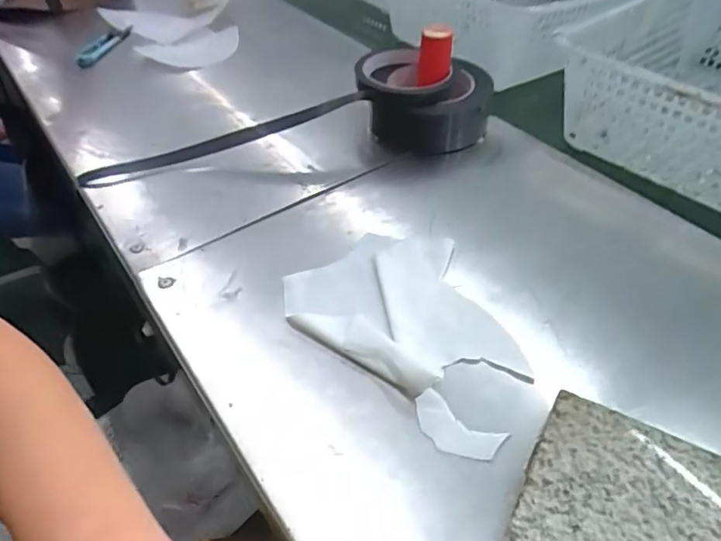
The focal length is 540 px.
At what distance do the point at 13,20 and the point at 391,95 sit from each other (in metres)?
0.668

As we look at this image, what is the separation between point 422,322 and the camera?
14.93 inches

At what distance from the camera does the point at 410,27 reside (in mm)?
1059

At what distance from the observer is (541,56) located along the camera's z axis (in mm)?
670

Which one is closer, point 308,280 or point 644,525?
point 644,525

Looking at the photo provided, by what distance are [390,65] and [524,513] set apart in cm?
46.3

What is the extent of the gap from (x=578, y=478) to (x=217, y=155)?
41.5cm

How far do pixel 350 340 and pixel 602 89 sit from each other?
0.378 m

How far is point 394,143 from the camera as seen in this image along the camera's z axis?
0.554 m

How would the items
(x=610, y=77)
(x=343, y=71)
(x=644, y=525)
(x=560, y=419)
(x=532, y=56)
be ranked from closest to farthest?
(x=644, y=525), (x=560, y=419), (x=610, y=77), (x=532, y=56), (x=343, y=71)

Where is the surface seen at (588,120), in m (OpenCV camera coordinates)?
(0.242, -0.159, 0.570)

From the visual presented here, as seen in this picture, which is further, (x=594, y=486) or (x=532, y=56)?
(x=532, y=56)

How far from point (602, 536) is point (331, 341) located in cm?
19.1

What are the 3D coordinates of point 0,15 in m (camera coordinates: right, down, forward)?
(-0.551, -0.390, 0.822)

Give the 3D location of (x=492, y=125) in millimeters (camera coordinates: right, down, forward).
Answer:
(142, -156, 577)

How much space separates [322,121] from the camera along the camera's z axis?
0.536 m

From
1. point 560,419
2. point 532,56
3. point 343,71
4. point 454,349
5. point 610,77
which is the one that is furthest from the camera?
point 343,71

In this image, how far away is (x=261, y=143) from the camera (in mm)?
531

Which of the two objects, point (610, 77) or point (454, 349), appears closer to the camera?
point (454, 349)

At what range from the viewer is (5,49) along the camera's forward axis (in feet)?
2.615

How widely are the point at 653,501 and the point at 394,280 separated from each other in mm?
211

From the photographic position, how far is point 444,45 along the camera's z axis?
50.7 centimetres

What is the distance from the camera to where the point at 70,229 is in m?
0.993
